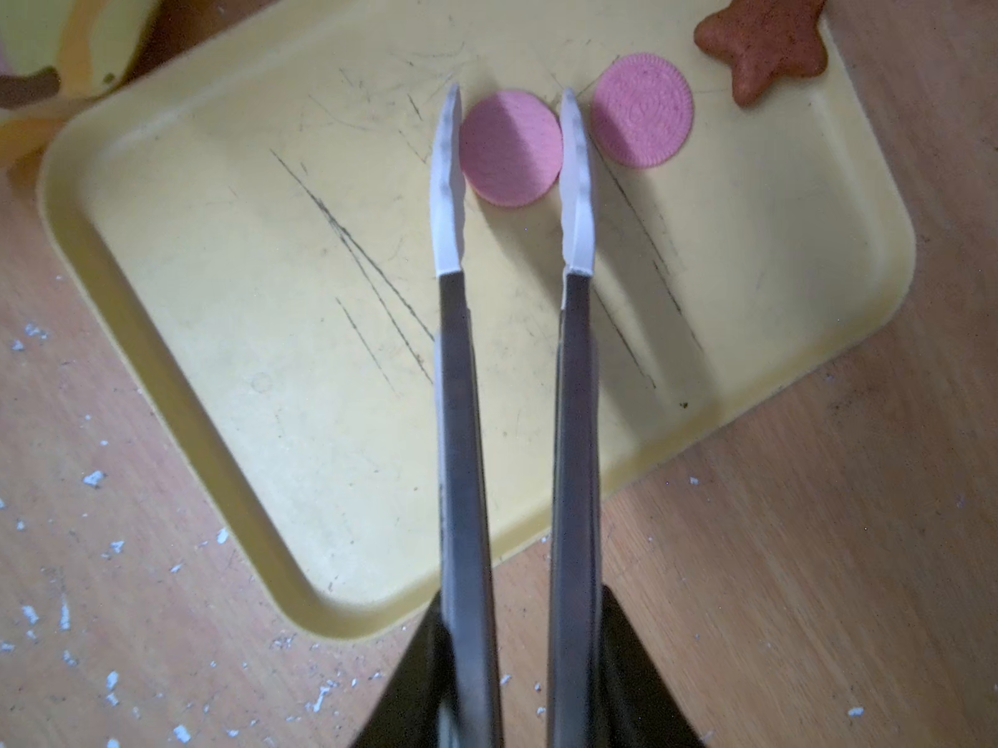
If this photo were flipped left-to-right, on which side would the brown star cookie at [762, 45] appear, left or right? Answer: left
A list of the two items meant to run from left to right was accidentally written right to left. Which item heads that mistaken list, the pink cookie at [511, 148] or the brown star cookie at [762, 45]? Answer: the brown star cookie
